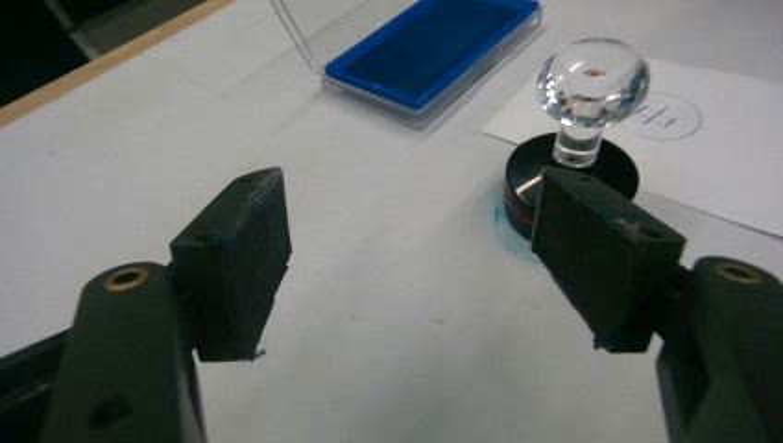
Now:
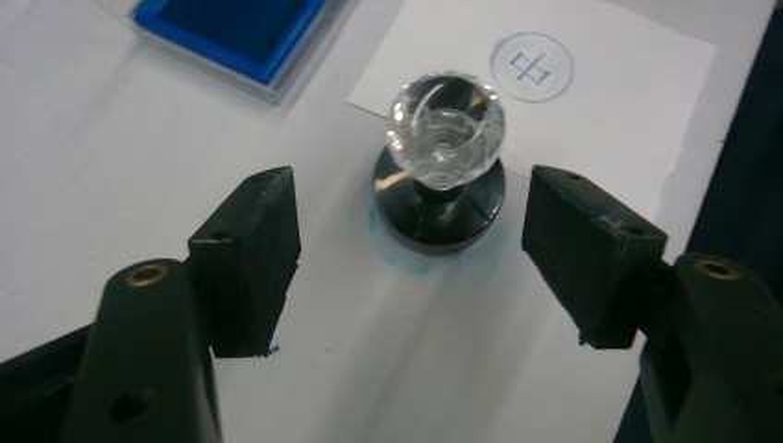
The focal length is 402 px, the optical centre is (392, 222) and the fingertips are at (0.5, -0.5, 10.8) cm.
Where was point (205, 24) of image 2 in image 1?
[377, 74]
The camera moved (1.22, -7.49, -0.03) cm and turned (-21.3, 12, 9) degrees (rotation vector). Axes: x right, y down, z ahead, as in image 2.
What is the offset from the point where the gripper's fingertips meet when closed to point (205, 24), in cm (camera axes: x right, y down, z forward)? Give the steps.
In image 1: (377, 74)
Lens distortion: small
Corrected for the turn = (377, 74) rotated by (21.3, -12, -9) degrees = (230, -132)
Parallax in y = -132 - 24 = -156 px
Pixels from centre = -132 - 222 = -354 px
Depth = (focal length · move down - pixels from centre · move ahead) / parallax = (402 · (-7.49) - (-354) · (-0.03)) / (-156) = (-3010.98 - 10.62) / (-156) = -3021.6 / (-156) = 19.4 cm
Right of the camera = (x - centre x) · depth / focal length = (205 - 392) · 19.4 / 402 = -9.0 cm
Down from the camera = (y - centre y) · depth / focal length = (24 - 222) · 19.4 / 402 = -9.6 cm
Offset = (right, down, depth) - fingertips = (-9.0, -9.6, 19.4) - (0.5, -0.5, 10.8) = (-9.5, -9.1, 8.6) cm
If I closed now, would that point be between the fingertips? no
